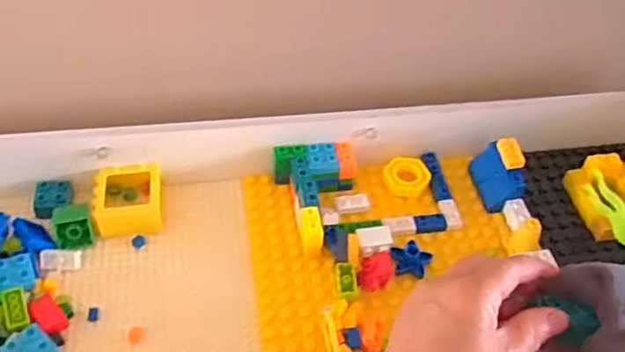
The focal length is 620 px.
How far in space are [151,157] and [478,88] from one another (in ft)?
2.539

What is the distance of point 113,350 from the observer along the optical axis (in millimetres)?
499

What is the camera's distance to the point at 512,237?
1.933ft

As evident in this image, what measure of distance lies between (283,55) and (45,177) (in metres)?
0.584

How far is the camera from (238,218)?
0.609 m

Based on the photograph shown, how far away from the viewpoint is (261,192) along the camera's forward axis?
24.62 inches

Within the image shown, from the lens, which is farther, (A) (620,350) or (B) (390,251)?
(B) (390,251)

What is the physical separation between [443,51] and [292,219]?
72.8 cm

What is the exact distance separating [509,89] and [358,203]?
680mm

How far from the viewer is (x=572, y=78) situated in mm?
1067

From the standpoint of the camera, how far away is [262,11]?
1091 millimetres

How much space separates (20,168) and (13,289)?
0.157m

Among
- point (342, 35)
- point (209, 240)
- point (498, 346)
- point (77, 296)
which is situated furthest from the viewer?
point (342, 35)

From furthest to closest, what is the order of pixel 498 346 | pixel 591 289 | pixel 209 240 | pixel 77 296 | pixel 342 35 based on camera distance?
1. pixel 342 35
2. pixel 209 240
3. pixel 77 296
4. pixel 591 289
5. pixel 498 346

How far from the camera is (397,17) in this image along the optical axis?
1.205m

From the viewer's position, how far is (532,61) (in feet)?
3.705

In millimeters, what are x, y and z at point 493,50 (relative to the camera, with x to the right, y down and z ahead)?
(348, -241, 1184)

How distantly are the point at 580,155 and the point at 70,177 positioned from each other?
21.39 inches

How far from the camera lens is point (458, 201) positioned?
2.128ft

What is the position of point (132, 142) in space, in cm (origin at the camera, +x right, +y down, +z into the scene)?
(-18.5, -3.5, 63.4)

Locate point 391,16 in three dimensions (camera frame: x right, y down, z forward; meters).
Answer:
(0.155, -0.314, 1.209)

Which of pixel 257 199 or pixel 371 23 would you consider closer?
pixel 257 199

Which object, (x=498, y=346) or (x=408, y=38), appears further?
(x=408, y=38)
